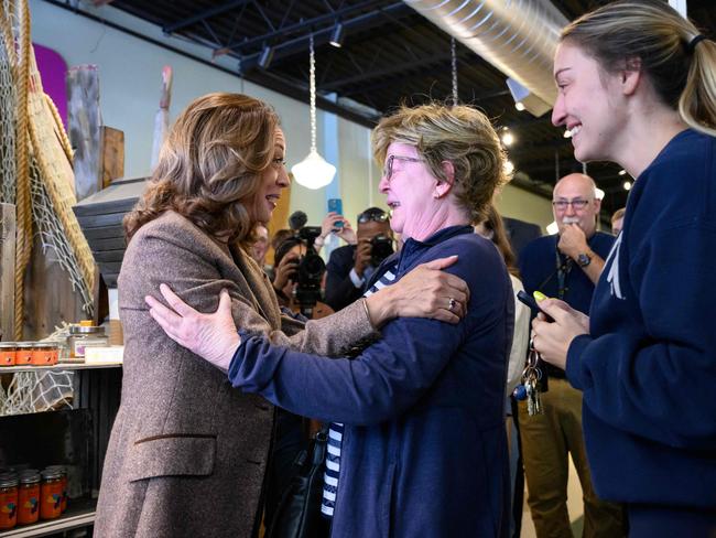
Q1. What distance separates the lanyard from the camera?
[A] 4.74m
[B] 7.13m
A1. [A] 4.74m

Q2. What distance separates pixel 436,297 from the camera?
[A] 5.37m
[B] 2.95m
A2. [B] 2.95m

Q3. What distance separates pixel 217,226 from the camera?
[A] 3.22m
[B] 1.56m
[C] 0.37m
[D] 0.76m
A3. [A] 3.22m

Q4. What distance separates pixel 332,325 from the camera?
[A] 1.79m
[B] 3.10m
[C] 5.36m
[D] 1.03m
A4. [B] 3.10m

Q5. What distance separates pixel 175,224 from the camera?
[A] 3.11m
[B] 1.34m
[C] 2.04m
A5. [A] 3.11m

Q6. For the log: distance between pixel 175,224 and the lanyard at 563,275?
[A] 3.24m
[B] 4.69m
[C] 1.55m
[D] 2.24m
A6. [D] 2.24m

